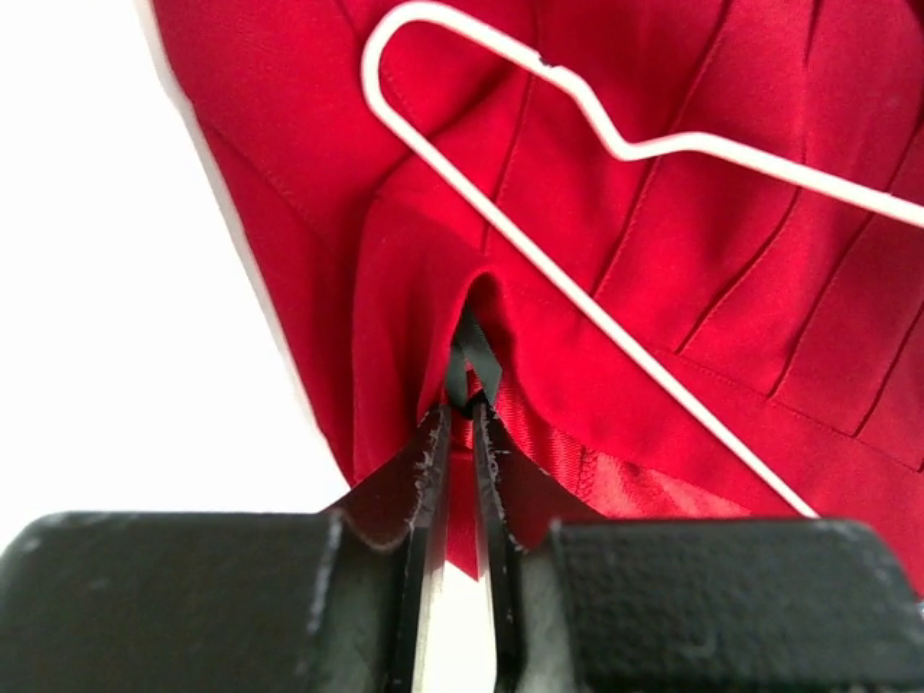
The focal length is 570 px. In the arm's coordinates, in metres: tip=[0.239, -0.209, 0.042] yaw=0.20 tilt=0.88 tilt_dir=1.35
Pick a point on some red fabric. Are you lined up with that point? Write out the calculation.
Red fabric: at (777, 296)
Going straight down, the gripper lands at: (415, 397)
Error right in the image ~ 0.124 m
Error up in the image ~ 0.031 m
Image right, in the arm's axes = (cos(yaw), sin(yaw)) = (cos(0.20), sin(0.20)) = (0.980, 0.199)
Image up, in the arm's axes = (-sin(yaw), cos(yaw)) = (-0.199, 0.980)
Move = error right * image right + error up * image up = 0.124 * (0.980, 0.199) + 0.031 * (-0.199, 0.980) = (0.115, 0.055) m
Goal = tip + move = (0.239, -0.209) + (0.115, 0.055) = (0.354, -0.154) m
Length of the move = sqrt(0.115**2 + 0.055**2) = 0.127 m
Lined up (within 0.02 m)? 0.127 >= 0.02, so no
